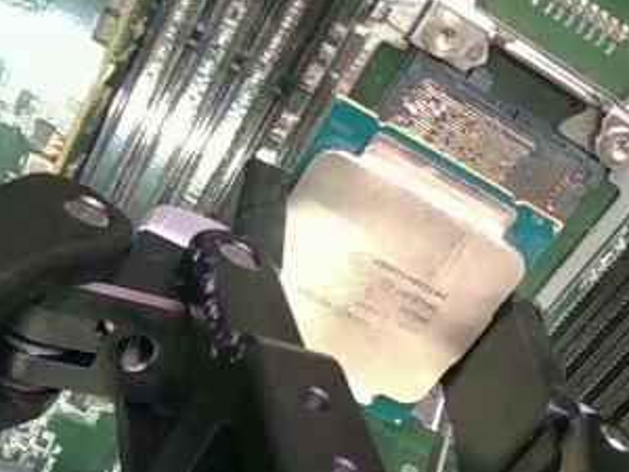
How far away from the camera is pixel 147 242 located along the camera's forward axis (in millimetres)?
118

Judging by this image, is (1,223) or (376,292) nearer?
(1,223)

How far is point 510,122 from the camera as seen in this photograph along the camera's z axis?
18.5 cm

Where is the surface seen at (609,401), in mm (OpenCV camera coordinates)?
(80, 45, 220)

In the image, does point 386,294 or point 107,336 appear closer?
point 107,336

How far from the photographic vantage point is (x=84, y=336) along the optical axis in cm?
10.3

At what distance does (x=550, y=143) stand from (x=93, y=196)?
0.113 m

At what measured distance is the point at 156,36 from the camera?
0.182 m

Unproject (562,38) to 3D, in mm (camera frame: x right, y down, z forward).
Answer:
(53, -42, 181)

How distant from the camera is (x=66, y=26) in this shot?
7.24 inches

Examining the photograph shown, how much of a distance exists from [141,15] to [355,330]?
83mm

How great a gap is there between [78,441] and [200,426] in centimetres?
16.0

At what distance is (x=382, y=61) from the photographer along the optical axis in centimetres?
18.4

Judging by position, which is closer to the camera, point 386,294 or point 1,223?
point 1,223

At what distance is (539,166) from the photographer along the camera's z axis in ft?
0.619

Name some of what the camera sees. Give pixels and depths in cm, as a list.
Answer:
- cpu [382,286]: 14.5 cm
- open socket [495,147]: 18.7 cm

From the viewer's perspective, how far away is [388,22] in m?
0.179

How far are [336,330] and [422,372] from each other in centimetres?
1.9
